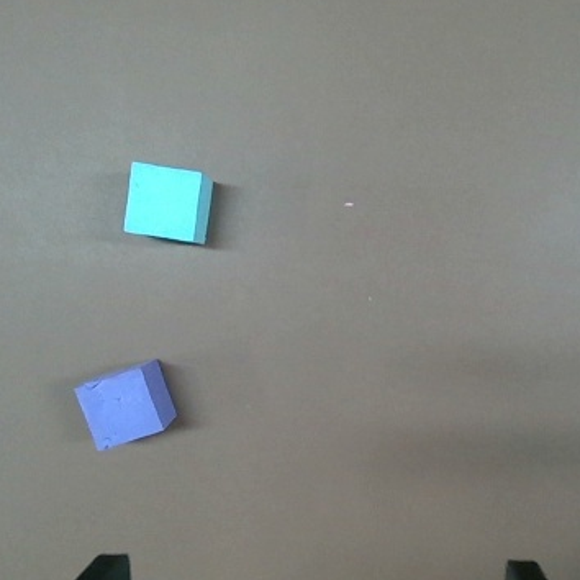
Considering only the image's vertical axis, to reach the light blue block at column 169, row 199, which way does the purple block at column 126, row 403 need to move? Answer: up
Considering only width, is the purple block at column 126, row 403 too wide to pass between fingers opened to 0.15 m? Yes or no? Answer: no
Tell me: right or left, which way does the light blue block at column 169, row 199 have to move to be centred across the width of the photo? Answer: right
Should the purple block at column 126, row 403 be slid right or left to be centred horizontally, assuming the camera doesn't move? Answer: right
